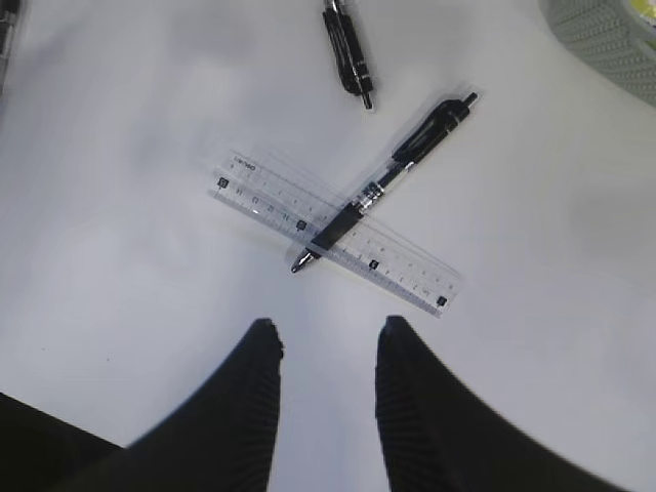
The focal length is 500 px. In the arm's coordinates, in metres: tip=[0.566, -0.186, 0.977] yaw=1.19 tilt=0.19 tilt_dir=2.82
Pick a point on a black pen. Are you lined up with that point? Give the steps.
Black pen: at (445, 118)
Going straight down, the gripper lands at: (322, 196)
Gap right in the picture: about 0.069 m
Gap up in the picture: about 0.046 m
Picture right, in the arm's axes = (cos(yaw), sin(yaw)) = (cos(1.19), sin(1.19)) = (0.372, 0.928)
Picture up, in the arm's axes = (-sin(yaw), cos(yaw)) = (-0.928, 0.372)
Move = gap right * picture right + gap up * picture up = 0.069 * (0.372, 0.928) + 0.046 * (-0.928, 0.372) = (-0.017, 0.081) m
Target = tip + move = (0.566, -0.186) + (-0.017, 0.081) = (0.549, -0.105) m
Distance to move = sqrt((-0.017)^2 + 0.081^2) = 0.083 m
Lined up (within 0.02 m)? 0.083 >= 0.02, so no
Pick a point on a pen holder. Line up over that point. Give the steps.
Pen holder: at (609, 33)
Going straight down, the gripper lands at: (322, 196)
Gap right in the picture: about 0.126 m
Gap up in the picture: about 0.084 m
Picture right, in the arm's axes = (cos(yaw), sin(yaw)) = (cos(1.19), sin(1.19)) = (0.372, 0.928)
Picture up, in the arm's axes = (-sin(yaw), cos(yaw)) = (-0.928, 0.372)
Move = gap right * picture right + gap up * picture up = 0.126 * (0.372, 0.928) + 0.084 * (-0.928, 0.372) = (-0.031, 0.148) m
Target = tip + move = (0.566, -0.186) + (-0.031, 0.148) = (0.535, -0.038) m
Distance to move = sqrt((-0.031)^2 + 0.148^2) = 0.151 m
Lined up already (within 0.02 m)? 0.151 >= 0.02, so no
